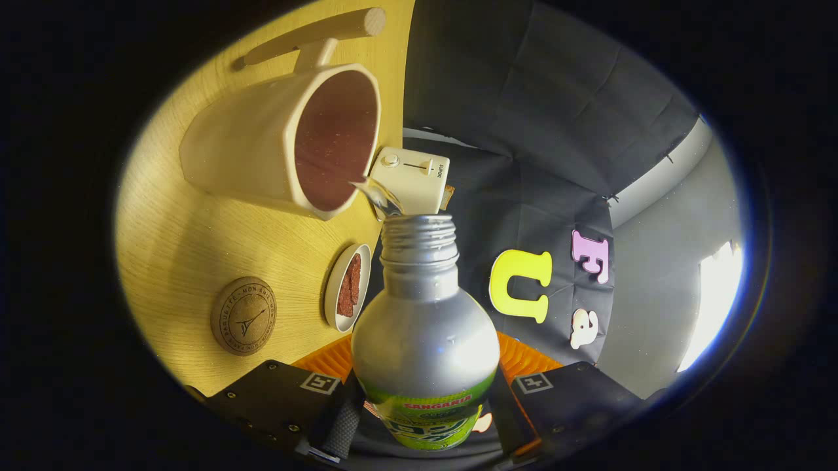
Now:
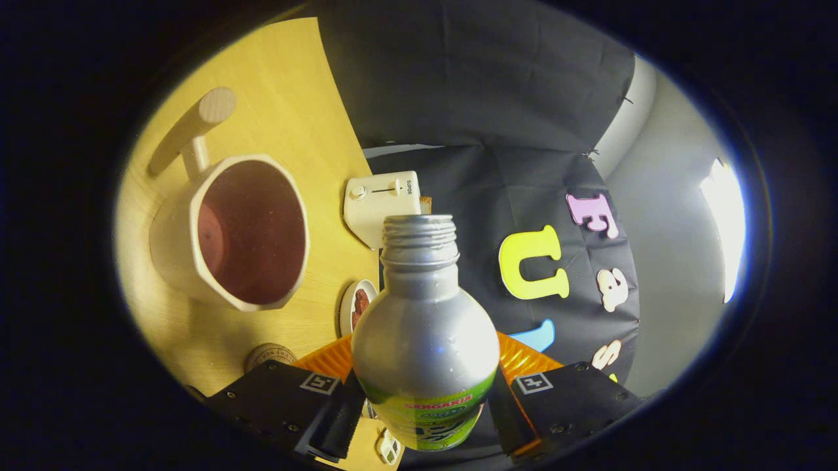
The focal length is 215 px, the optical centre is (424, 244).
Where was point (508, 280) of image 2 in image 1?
[493, 292]
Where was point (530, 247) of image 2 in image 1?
[524, 267]
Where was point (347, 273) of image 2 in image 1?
[350, 233]
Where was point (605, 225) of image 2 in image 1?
[598, 269]
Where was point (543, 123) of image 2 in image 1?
[577, 157]
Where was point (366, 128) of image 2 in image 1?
[411, 109]
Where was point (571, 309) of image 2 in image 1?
[540, 335]
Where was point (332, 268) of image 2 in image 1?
[340, 223]
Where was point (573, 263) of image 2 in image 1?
[557, 295]
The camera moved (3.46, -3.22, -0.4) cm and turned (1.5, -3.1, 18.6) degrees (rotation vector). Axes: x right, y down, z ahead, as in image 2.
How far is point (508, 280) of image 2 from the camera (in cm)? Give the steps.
Match in image 1: (493, 292)
Lens distortion: too large to triangulate
Depth: about 69.9 cm
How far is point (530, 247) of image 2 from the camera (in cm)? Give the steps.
Match in image 1: (524, 267)
Lens distortion: too large to triangulate
Depth: about 75.1 cm
